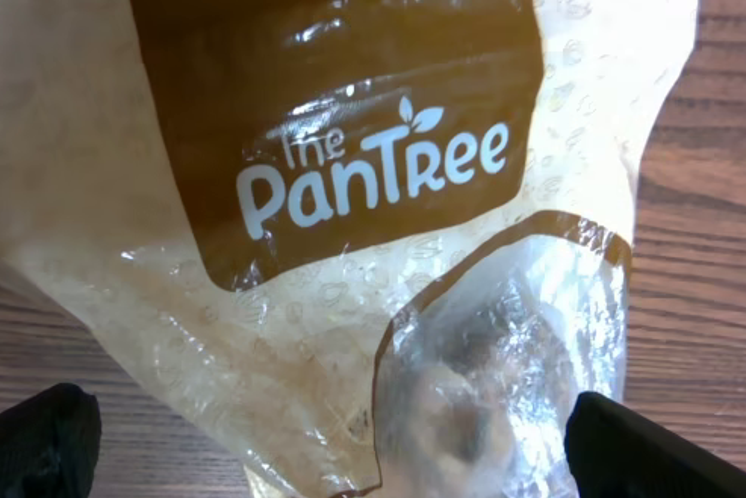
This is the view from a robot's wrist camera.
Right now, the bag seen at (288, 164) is 2 in from the gripper tips.
